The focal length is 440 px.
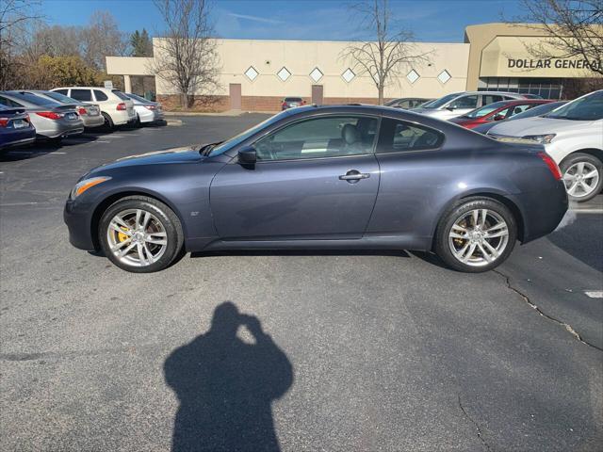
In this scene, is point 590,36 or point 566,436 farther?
point 590,36

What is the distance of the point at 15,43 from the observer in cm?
2102

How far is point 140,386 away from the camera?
252cm

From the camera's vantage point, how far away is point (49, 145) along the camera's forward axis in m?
13.7

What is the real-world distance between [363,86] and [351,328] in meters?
41.3

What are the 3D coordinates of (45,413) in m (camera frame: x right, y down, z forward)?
(-1.34, 0.99, 2.30)

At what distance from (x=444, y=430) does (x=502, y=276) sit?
2.29 m

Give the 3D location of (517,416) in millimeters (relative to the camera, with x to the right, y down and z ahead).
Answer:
(1141, 1007, 2314)

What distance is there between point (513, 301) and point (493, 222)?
0.82 m

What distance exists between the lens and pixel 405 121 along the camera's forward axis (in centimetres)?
405

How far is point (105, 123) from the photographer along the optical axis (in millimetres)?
17953

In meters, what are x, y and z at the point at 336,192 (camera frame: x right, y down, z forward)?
(0.31, -0.29, 3.84)

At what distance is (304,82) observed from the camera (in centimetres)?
4178

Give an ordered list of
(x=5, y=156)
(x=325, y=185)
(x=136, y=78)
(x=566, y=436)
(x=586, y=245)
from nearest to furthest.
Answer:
(x=566, y=436) < (x=325, y=185) < (x=586, y=245) < (x=5, y=156) < (x=136, y=78)

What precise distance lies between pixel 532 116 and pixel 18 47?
84.4ft

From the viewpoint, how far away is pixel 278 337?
303 cm

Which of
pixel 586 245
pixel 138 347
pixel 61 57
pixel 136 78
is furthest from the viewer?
pixel 136 78

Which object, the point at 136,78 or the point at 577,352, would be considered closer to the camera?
the point at 577,352

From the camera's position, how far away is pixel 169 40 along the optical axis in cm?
4034

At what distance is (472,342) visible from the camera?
300cm

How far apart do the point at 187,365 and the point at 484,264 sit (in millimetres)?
2825

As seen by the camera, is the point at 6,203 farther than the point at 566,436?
Yes

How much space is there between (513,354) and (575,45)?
623 inches
